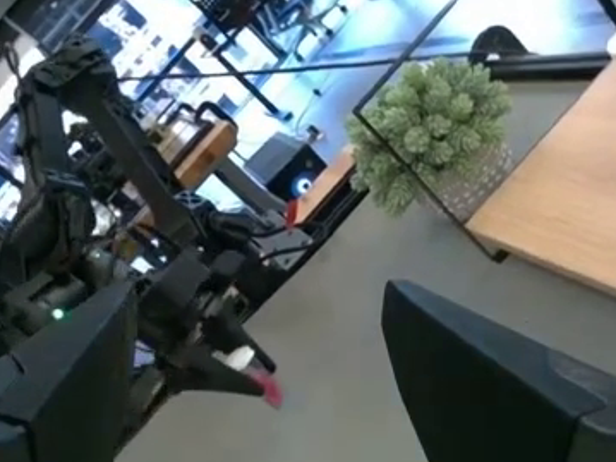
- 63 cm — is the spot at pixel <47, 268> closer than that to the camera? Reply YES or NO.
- YES
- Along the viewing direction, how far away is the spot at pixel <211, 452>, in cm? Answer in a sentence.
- The range from the camera to the spot at pixel <211, 452> is 58.2 cm.
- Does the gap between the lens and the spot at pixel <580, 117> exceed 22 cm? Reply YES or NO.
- YES
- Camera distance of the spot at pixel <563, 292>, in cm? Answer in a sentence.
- The spot at pixel <563, 292> appears at a camera distance of 42.5 cm.
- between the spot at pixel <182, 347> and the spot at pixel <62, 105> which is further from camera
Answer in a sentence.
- Checking the spot at pixel <182, 347> against the spot at pixel <62, 105>, the farther from the camera turns out to be the spot at pixel <62, 105>.
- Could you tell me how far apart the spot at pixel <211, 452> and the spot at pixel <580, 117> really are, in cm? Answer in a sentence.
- The 3D distance between the spot at pixel <211, 452> and the spot at pixel <580, 117> comes to 46.2 cm.
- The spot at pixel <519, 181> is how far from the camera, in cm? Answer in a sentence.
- The spot at pixel <519, 181> appears at a camera distance of 46.5 cm.
